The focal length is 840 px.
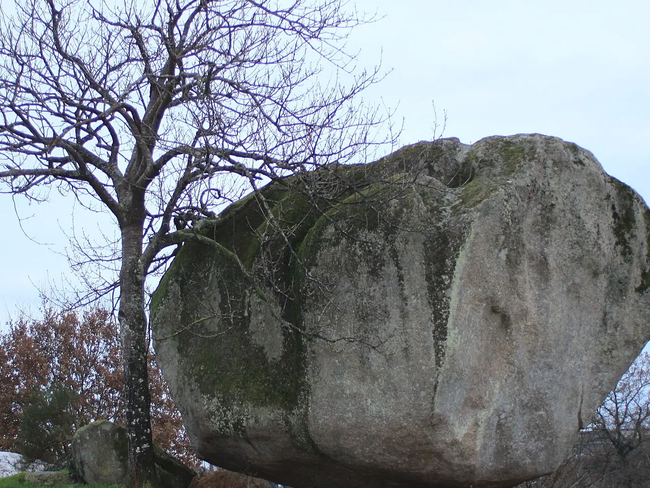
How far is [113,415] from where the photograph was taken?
32133 millimetres

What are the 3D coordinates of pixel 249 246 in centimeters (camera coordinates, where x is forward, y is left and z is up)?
(1551, 138, -4)

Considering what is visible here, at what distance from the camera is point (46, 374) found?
108ft

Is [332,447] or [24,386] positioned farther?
[24,386]

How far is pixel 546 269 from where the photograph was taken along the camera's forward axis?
45.1ft

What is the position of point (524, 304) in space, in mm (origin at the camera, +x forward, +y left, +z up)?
(13442, -3148, -949)

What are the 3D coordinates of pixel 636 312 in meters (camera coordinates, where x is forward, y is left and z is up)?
(14.59, -5.34, -1.17)

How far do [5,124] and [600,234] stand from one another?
10.8m

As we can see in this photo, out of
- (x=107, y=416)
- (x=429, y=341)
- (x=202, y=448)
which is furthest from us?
(x=107, y=416)

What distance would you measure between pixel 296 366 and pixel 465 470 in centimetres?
311

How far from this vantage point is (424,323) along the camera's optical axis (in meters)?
13.0

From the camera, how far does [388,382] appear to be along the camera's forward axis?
1305 centimetres

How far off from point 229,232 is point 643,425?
28.7 m

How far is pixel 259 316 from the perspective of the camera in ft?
47.8

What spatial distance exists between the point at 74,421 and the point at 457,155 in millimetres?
17878

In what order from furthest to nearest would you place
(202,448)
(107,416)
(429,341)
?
1. (107,416)
2. (202,448)
3. (429,341)

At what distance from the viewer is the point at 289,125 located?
14.6 meters

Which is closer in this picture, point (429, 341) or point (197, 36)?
point (429, 341)

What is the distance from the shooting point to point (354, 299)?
44.2ft

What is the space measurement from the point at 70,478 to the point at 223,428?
4308mm

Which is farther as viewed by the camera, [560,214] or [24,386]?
[24,386]

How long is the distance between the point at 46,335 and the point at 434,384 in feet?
81.9

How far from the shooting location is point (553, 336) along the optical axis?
45.0 feet
